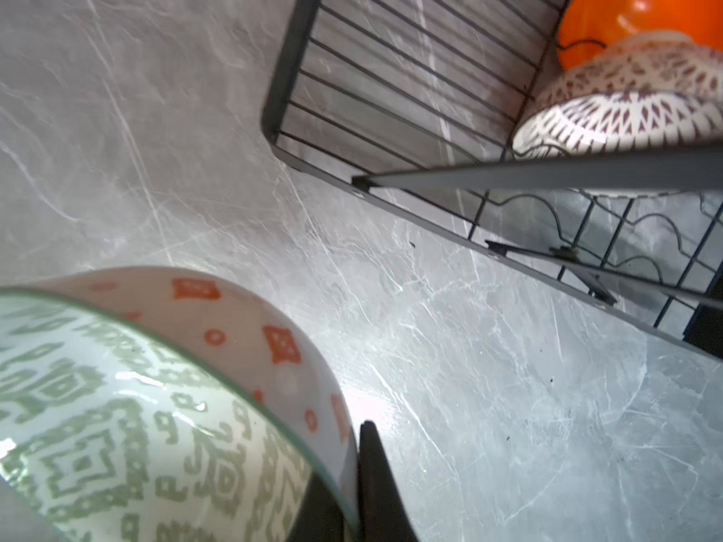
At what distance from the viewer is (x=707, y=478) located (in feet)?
1.321

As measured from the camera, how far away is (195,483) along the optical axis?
11.4cm

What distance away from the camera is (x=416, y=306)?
258mm

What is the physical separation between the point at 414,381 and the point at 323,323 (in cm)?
9.8

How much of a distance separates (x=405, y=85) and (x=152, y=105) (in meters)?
0.168

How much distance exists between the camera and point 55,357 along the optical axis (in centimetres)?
9.0

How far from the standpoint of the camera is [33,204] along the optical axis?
0.183 metres

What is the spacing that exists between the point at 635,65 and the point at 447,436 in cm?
28.7

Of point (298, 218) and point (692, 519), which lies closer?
point (298, 218)

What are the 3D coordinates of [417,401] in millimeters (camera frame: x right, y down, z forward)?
(50, 111, 280)

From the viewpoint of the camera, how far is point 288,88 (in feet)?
0.657

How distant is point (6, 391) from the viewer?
0.085 m

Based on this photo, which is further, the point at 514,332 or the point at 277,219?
the point at 514,332

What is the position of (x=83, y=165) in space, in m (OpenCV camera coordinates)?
(-0.176, -0.062, 0.185)

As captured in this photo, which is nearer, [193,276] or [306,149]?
[193,276]

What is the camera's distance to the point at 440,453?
0.983ft

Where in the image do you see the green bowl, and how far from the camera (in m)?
(116, 422), 0.107 m

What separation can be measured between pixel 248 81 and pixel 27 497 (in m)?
0.213
